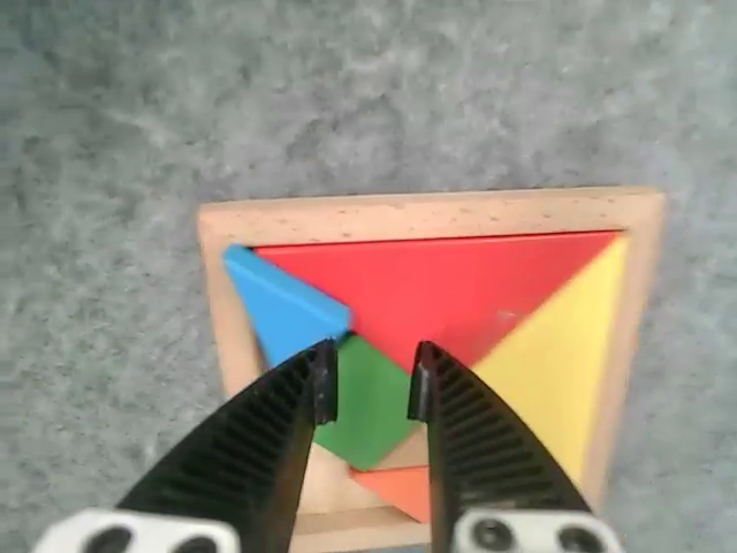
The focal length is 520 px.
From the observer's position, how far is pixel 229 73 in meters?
0.13

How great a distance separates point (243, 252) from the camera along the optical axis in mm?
138

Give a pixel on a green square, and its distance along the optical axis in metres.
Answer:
(363, 403), 0.163 metres

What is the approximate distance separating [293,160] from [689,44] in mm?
111

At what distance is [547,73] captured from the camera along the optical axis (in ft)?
0.46

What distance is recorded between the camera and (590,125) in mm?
146

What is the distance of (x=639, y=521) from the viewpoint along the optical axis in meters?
0.21

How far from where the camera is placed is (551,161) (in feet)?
0.49

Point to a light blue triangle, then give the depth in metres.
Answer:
(278, 304), 0.142 metres

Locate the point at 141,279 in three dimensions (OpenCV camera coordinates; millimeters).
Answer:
(-62, 3, 146)

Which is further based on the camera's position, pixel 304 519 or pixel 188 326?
pixel 304 519

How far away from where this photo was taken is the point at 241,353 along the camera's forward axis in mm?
155

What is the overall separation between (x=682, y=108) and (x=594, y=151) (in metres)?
0.03

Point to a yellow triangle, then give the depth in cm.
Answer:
[564,358], 16.4 cm

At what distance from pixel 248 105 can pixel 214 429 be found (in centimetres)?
8.0

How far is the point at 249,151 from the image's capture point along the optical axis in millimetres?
138

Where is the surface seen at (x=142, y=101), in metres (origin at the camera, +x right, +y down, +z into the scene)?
(-0.055, -0.042, 0.130)

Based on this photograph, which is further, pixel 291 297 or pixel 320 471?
pixel 320 471

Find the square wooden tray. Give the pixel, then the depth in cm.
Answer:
(426, 214), 14.1 cm

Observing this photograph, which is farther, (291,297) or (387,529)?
(387,529)

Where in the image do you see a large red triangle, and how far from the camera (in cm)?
[443, 289], 15.0 cm

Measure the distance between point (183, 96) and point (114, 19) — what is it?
0.02 meters
